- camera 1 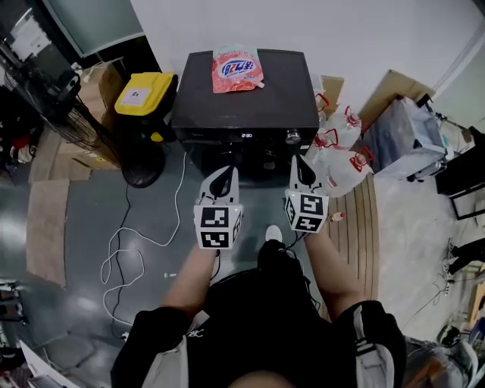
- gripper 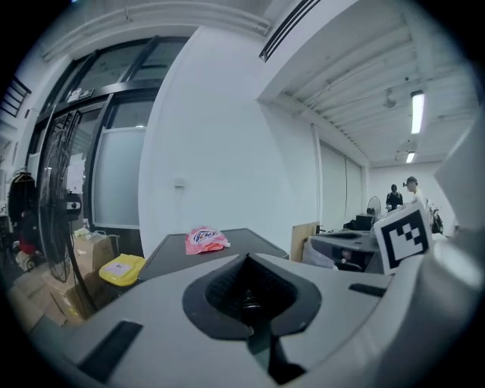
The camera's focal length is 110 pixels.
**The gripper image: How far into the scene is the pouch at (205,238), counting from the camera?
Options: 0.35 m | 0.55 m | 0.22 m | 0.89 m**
0.55 m

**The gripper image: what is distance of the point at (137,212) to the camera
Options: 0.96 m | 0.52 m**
0.96 m

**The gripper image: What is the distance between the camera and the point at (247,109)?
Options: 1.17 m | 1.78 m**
1.17 m

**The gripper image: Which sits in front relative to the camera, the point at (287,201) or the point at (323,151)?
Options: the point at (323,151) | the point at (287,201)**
the point at (287,201)

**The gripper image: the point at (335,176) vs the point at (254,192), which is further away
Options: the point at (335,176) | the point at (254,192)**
the point at (335,176)

